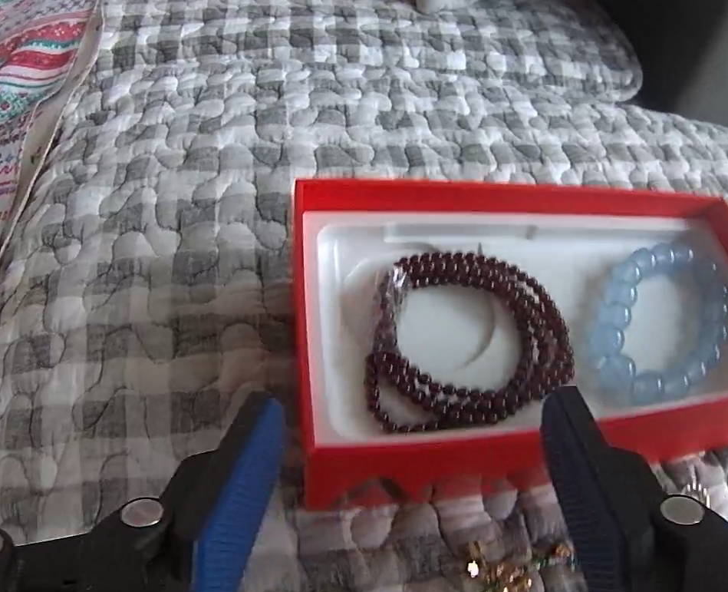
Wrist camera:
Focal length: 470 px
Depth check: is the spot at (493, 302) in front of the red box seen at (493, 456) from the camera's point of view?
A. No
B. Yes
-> A
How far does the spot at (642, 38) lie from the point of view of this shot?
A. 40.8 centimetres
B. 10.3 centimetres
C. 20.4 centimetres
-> A
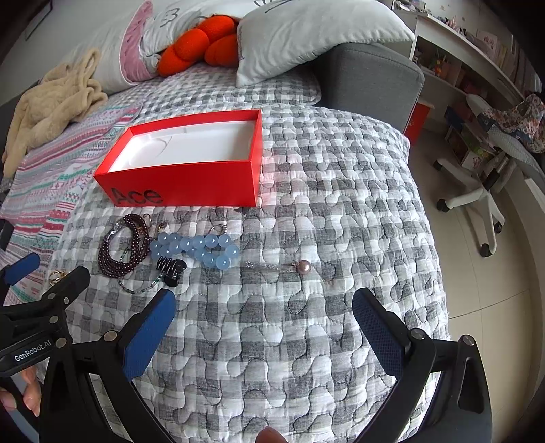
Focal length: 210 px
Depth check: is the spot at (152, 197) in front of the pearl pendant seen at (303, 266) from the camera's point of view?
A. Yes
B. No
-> B
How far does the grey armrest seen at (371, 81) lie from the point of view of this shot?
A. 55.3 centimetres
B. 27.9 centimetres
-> B
